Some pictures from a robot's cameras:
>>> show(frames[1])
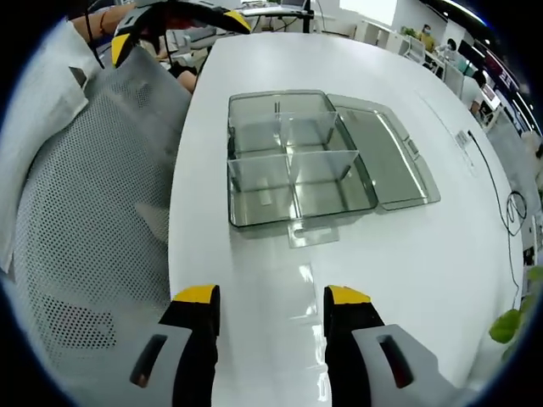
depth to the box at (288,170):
16.2 centimeters
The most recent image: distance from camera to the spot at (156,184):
19.2 centimeters
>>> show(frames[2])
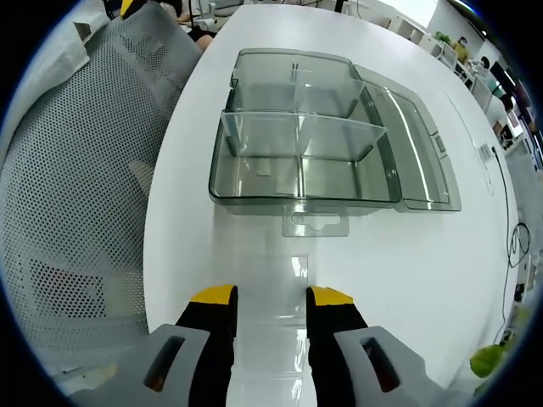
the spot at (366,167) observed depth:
13.2 centimeters
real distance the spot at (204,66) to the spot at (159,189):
19.7 centimeters
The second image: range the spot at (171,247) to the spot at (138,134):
13.2 centimeters
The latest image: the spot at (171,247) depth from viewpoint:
12.8 centimeters
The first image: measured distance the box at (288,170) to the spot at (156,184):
16.4 centimeters
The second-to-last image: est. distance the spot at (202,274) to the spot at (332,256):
12.4 centimeters
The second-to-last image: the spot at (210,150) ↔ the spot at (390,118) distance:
26.0 centimeters
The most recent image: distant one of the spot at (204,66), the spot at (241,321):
the spot at (204,66)
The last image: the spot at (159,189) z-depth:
14.0 centimeters
